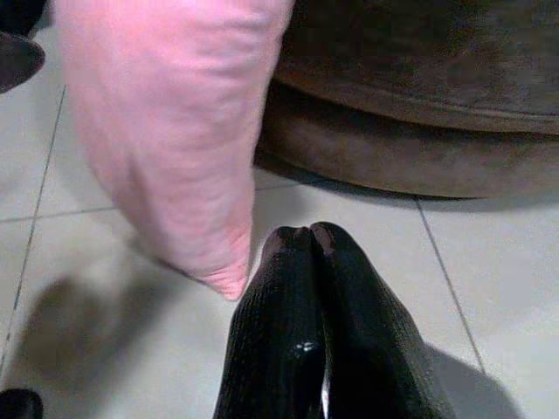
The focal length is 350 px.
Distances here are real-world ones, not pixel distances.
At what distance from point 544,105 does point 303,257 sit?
1.094 feet

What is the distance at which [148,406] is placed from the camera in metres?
0.43

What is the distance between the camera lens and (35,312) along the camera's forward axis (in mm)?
488

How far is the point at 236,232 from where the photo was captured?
39.3cm

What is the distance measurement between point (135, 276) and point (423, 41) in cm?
46.1

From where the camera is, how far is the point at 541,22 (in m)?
0.24

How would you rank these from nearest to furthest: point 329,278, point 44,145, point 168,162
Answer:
1. point 329,278
2. point 168,162
3. point 44,145

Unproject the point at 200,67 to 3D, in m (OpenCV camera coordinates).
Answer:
(-0.050, -0.089, 0.224)

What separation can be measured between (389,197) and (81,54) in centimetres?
45.3

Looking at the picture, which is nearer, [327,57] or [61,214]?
[327,57]

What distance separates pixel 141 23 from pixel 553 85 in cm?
31.7

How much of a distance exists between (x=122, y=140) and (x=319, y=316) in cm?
27.6

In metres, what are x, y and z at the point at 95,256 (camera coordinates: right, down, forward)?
(-0.273, 0.073, 0.525)

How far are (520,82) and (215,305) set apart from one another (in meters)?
0.43

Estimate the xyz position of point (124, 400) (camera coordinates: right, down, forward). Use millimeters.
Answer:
(-192, 240, 438)

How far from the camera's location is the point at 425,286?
0.51 meters

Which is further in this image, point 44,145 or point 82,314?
point 44,145

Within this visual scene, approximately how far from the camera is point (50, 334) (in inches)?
18.69

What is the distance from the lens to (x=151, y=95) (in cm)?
24.5

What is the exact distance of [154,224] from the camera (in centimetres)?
36.3

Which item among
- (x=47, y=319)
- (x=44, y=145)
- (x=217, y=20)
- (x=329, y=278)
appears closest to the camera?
(x=329, y=278)

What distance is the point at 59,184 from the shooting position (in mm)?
582

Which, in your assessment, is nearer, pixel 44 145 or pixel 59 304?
pixel 59 304
